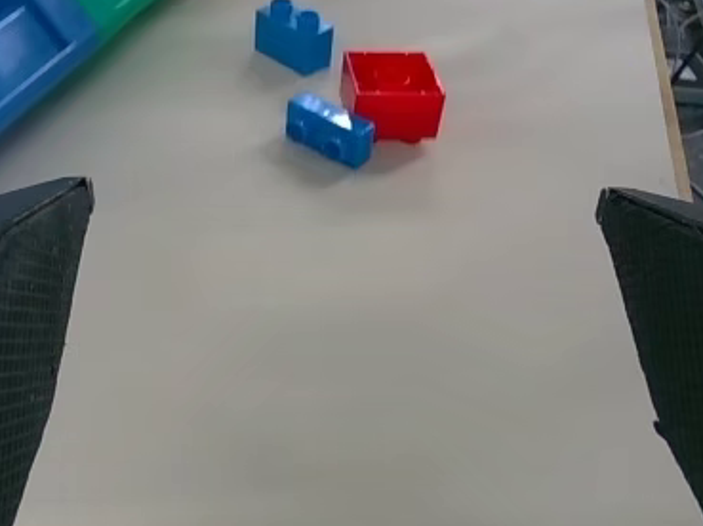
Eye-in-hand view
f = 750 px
How long is the small blue plastic brick at 290,35 in reality, in centimetres?
3.6
In this image, is the small blue plastic brick at 290,35 narrower than 6 centimeters?
yep
What distance is the small blue plastic brick at 290,35 from the camera at, in centimetres?
30.8
